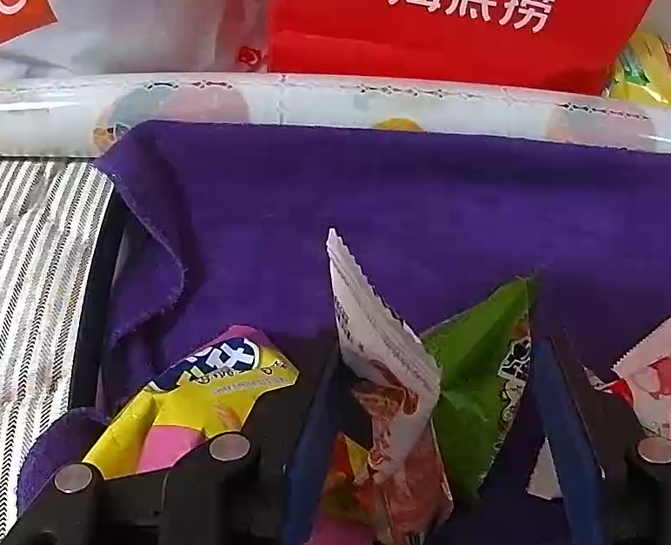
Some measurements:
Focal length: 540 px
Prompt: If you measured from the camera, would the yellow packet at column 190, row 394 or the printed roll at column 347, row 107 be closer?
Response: yellow packet

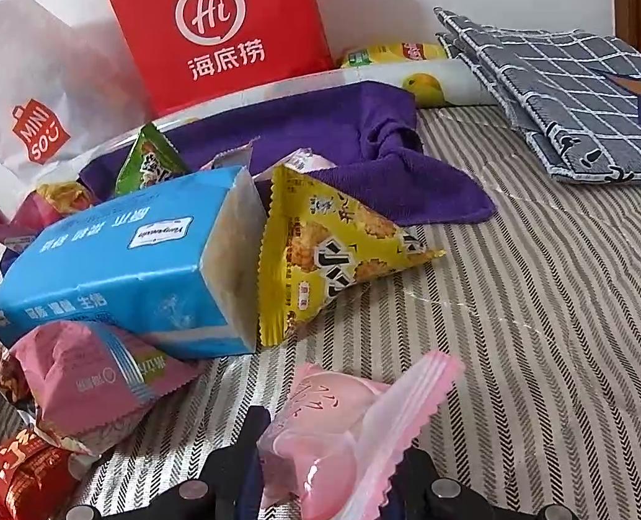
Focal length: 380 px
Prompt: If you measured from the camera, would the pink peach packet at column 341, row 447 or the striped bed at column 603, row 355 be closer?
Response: pink peach packet

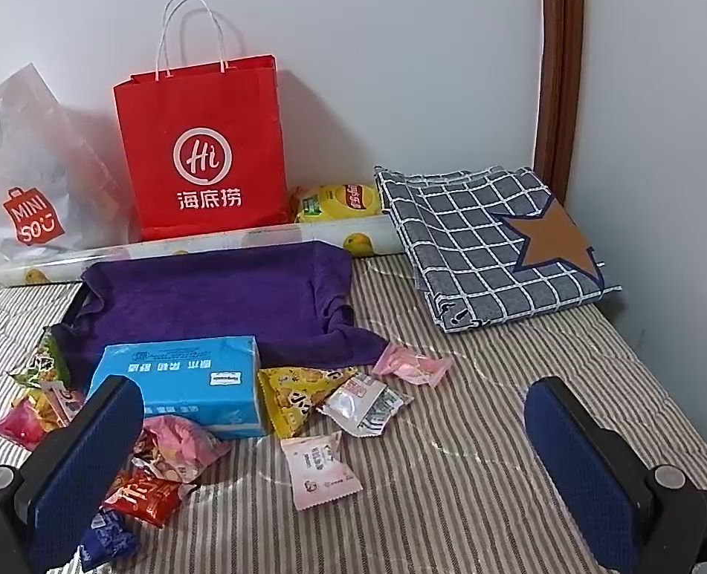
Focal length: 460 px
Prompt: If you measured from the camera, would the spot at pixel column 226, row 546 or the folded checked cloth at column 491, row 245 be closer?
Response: spot at pixel column 226, row 546

